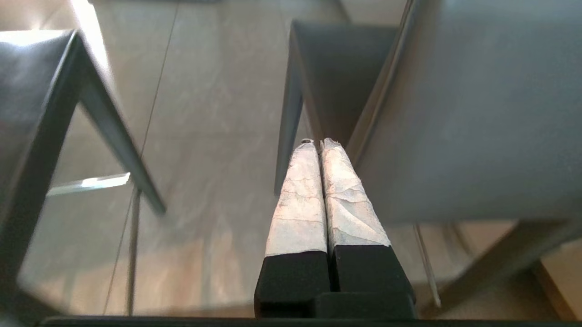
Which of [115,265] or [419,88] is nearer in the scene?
[419,88]

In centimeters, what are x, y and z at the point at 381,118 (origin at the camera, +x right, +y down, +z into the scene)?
(6.5, -3.7, 21.6)

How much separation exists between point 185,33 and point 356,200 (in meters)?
1.664

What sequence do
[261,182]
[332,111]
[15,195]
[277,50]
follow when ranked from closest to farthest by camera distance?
[15,195], [332,111], [261,182], [277,50]

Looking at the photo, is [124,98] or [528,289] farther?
[124,98]

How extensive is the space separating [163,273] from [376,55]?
722mm

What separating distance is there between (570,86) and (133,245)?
2.472ft

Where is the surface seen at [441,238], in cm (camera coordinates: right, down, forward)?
(47.1, 22.4, 92.1)

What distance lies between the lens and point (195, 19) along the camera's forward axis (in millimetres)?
1589

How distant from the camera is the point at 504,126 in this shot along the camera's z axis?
215 millimetres

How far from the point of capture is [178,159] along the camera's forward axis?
3.266 ft

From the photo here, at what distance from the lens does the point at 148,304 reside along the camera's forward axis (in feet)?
2.338

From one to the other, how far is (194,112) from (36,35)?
0.751 metres

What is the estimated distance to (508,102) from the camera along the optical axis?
19.8 cm

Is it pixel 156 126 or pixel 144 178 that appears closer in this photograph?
pixel 144 178

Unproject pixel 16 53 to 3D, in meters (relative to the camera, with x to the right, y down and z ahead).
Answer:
(-0.351, -0.146, 0.365)

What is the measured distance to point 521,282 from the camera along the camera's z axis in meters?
0.867

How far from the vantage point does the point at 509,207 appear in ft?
1.043

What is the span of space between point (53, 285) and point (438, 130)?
911mm

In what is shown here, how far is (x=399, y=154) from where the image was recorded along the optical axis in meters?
0.235

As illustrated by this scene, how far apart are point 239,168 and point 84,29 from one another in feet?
3.765

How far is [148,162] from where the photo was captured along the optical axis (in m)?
0.972

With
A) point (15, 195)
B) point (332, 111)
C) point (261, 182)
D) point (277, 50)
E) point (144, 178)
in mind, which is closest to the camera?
point (15, 195)
